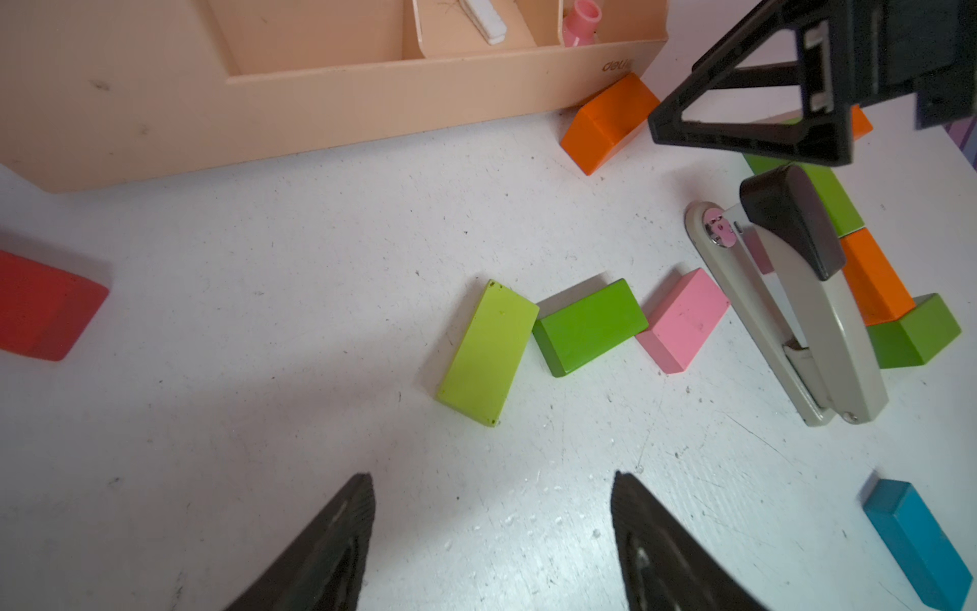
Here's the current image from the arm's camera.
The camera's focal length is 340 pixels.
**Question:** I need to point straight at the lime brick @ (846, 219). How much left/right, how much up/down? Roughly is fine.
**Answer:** 25 centimetres right, then 3 centimetres up

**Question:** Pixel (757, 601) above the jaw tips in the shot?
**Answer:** no

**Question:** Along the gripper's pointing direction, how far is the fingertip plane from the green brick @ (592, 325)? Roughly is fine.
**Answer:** around 9 centimetres

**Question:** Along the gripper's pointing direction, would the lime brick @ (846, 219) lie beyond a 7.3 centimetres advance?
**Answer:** yes

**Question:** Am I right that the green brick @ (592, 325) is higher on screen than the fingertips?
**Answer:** yes

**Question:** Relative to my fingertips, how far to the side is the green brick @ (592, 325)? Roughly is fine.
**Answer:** 5 centimetres right

